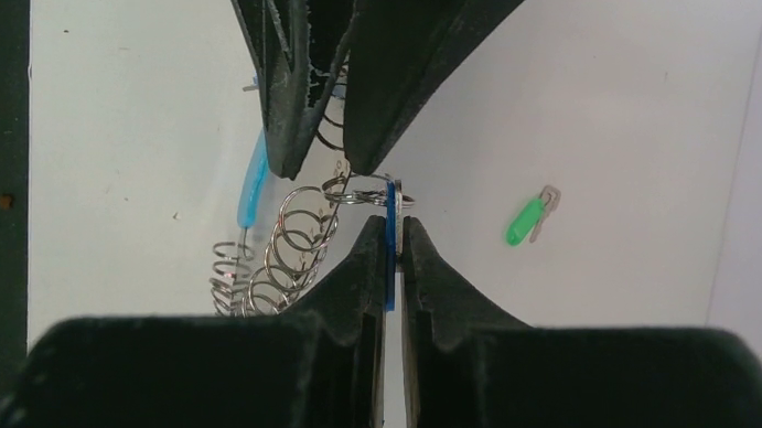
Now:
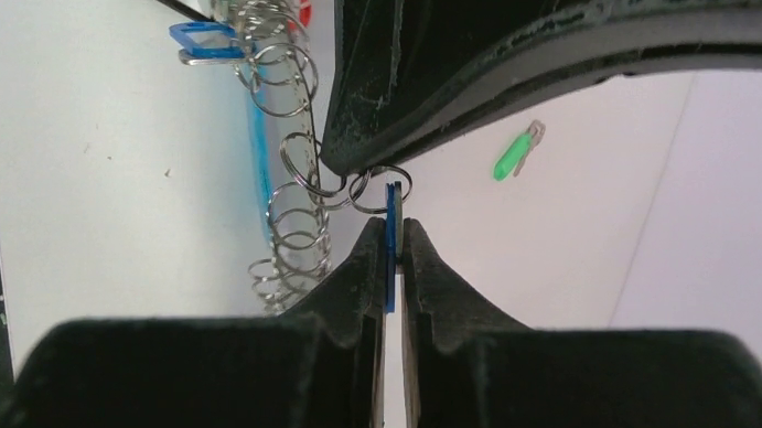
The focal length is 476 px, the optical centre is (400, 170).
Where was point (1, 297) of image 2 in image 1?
[26, 317]
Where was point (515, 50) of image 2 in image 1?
moved
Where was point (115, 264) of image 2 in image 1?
[125, 297]
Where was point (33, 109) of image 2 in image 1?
[69, 156]
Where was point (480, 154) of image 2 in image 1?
[491, 217]
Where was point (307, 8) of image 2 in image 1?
hidden
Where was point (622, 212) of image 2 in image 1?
[675, 290]
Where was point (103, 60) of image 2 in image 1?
[127, 118]
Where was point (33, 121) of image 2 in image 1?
[68, 166]
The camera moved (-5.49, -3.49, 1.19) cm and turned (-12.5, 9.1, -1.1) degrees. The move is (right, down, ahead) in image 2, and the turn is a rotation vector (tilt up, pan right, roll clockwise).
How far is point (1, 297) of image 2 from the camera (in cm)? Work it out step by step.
Match in image 1: (26, 317)
Lens distortion: small
Without the rotation = (26, 317) rotated by (12.5, -9.1, 1.1) degrees = (-95, 214)
Parallax in x = -95 − 1 = -96 px
Pixels from centre = -95 − 400 = -495 px
Depth = (focal length × move right − pixels from centre × move ahead) ÷ parallax = (476 × (-5.49) − (-495) × 1.19) ÷ (-96) = (-2613.24 − (-589.05)) ÷ (-96) = -2024.19 ÷ (-96) = 21.1 cm
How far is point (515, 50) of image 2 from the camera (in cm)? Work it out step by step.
Match in image 1: it moved, so can't triangulate
Estimated depth ≈ 8.4 cm
